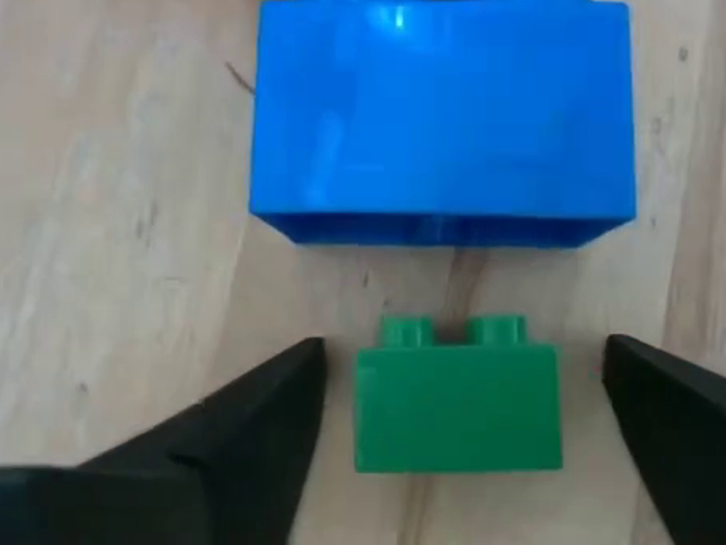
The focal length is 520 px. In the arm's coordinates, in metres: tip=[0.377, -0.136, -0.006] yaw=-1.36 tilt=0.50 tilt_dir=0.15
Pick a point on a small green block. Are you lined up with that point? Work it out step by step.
Small green block: pixel (458, 392)
Where the gripper would land: (461, 352)
Offset right in the picture: about -0.003 m
Offset up in the picture: about -0.006 m
Picture right, in the arm's axes = (cos(yaw), sin(yaw)) = (cos(-1.36), sin(-1.36)) = (0.209, -0.978)
Picture up, in the arm's axes = (-sin(yaw), cos(yaw)) = (0.978, 0.209)
Move = offset right * picture right + offset up * picture up = -0.003 * (0.209, -0.978) + (-0.006) * (0.978, 0.209) = (-0.006, 0.002) m
Target = tip + move = (0.377, -0.136) + (-0.006, 0.002) = (0.371, -0.134) m
Length of the move = sqrt((-0.006)^2 + 0.002^2) = 0.006 m
Lined up (within 0.02 m)? 0.006 < 0.02, so yes
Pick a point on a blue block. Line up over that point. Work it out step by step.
Blue block: pixel (442, 115)
Where the gripper would land: (461, 352)
Offset right in the picture: about -0.005 m
Offset up in the picture: about 0.040 m
Picture right, in the arm's axes = (cos(yaw), sin(yaw)) = (cos(-1.36), sin(-1.36)) = (0.209, -0.978)
Picture up, in the arm's axes = (-sin(yaw), cos(yaw)) = (0.978, 0.209)
Move = offset right * picture right + offset up * picture up = -0.005 * (0.209, -0.978) + 0.040 * (0.978, 0.209) = (0.038, 0.013) m
Target = tip + move = (0.377, -0.136) + (0.038, 0.013) = (0.415, -0.123) m
Length of the move = sqrt(0.038^2 + 0.013^2) = 0.040 m
Lined up before the move (within 0.02 m)? 0.040 >= 0.02, so no
